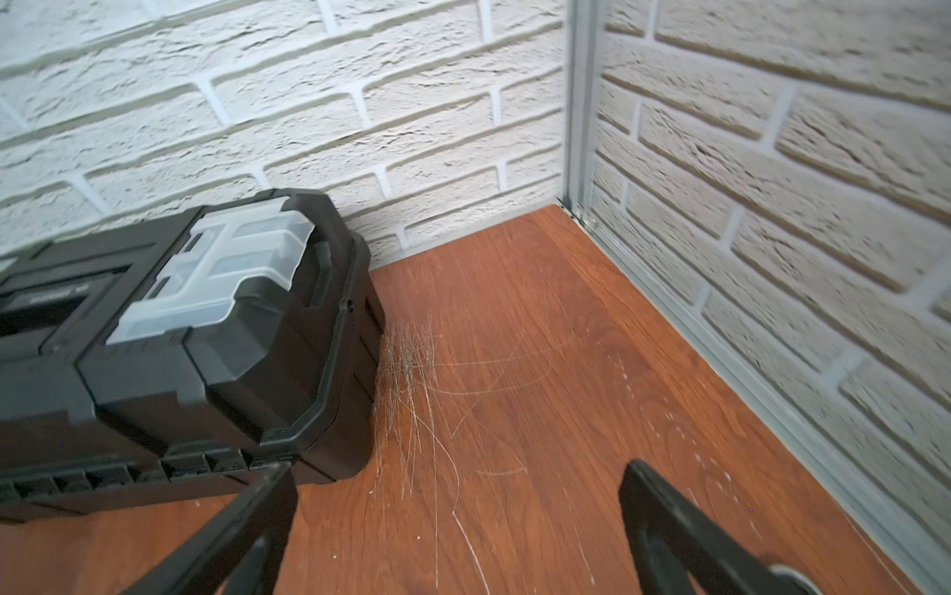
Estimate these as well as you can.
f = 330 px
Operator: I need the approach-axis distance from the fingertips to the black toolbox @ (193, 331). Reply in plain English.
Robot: For the fingertips to be even with the black toolbox, the arm must advance 10.0 centimeters.
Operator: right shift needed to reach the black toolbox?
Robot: No.
